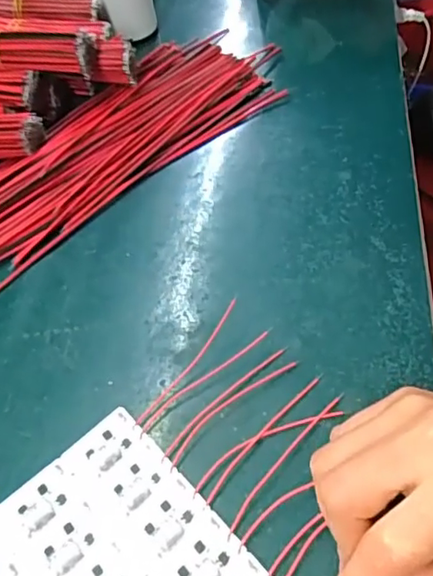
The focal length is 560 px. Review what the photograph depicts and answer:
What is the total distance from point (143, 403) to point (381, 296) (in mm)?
159

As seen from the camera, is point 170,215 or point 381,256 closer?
point 381,256

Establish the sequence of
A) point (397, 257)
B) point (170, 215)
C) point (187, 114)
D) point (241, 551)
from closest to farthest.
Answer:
point (241, 551), point (397, 257), point (170, 215), point (187, 114)

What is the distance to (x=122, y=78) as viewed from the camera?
19.91 inches

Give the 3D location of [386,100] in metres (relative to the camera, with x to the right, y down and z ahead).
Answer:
(0.159, -0.176, 0.505)

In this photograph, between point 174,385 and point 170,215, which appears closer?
point 174,385

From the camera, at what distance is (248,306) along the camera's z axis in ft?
1.174

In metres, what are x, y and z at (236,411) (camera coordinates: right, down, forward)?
(0.011, 0.067, 0.314)

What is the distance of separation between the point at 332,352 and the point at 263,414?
0.184 ft

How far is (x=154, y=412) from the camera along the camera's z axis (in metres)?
0.321

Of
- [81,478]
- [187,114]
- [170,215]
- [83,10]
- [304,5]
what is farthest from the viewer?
[304,5]

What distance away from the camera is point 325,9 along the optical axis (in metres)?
0.636

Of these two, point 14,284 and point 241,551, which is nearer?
point 241,551

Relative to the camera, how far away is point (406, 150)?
17.05 inches

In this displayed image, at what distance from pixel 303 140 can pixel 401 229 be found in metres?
0.129

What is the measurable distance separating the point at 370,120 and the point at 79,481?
365 mm

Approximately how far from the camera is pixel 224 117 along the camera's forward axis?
485 mm

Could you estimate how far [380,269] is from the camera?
36.4 cm

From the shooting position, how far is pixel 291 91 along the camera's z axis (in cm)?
50.0

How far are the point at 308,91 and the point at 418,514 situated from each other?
396 mm

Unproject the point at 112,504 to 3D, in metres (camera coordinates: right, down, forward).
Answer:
(-0.051, 0.106, 0.290)

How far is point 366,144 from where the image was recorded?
446 millimetres

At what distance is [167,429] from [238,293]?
9.9cm
